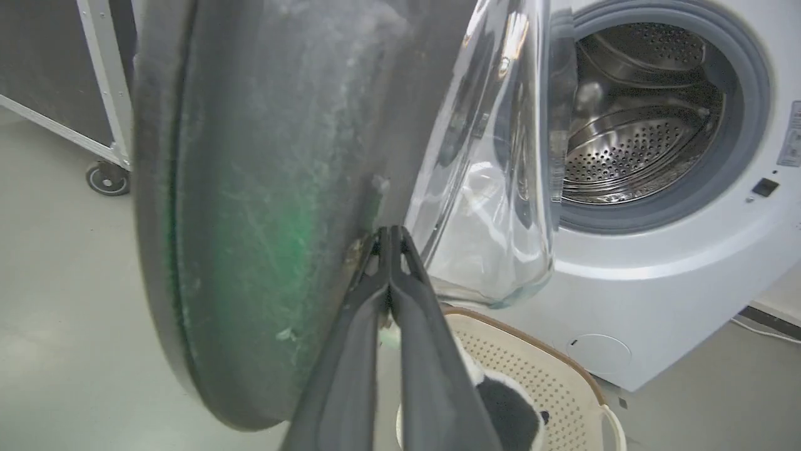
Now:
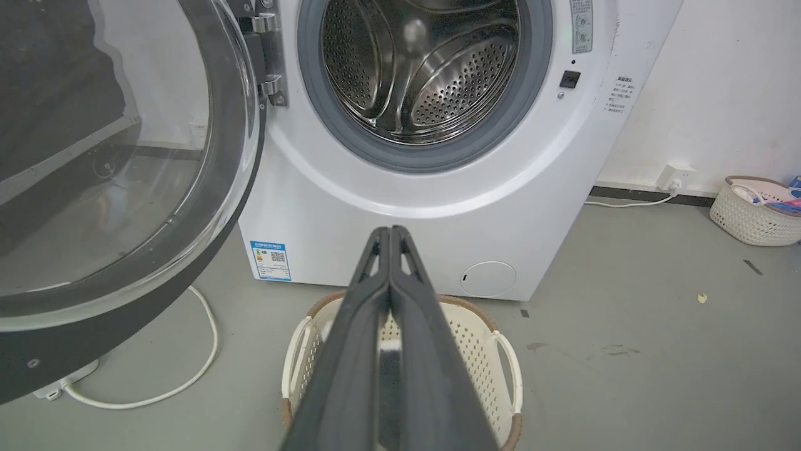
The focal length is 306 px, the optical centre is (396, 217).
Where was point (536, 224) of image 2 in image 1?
[675, 317]
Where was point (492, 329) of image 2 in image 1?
[601, 402]
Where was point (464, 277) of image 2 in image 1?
[574, 342]
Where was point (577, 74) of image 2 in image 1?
[775, 184]
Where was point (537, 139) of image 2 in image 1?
[709, 234]
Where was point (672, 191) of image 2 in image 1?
out of view
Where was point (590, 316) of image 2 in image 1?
[696, 436]
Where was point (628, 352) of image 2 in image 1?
out of view
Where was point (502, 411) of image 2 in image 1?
out of view
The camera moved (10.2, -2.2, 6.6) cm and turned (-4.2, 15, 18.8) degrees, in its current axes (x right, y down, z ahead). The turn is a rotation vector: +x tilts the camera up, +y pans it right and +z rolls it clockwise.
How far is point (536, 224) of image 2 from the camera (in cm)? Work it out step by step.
Same point in image 1: (675, 317)
Lens distortion: too large to triangulate
Depth ~ 54.0 cm
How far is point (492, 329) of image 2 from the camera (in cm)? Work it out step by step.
Same point in image 1: (601, 402)
Lens distortion: too large to triangulate
Depth ~ 46.6 cm
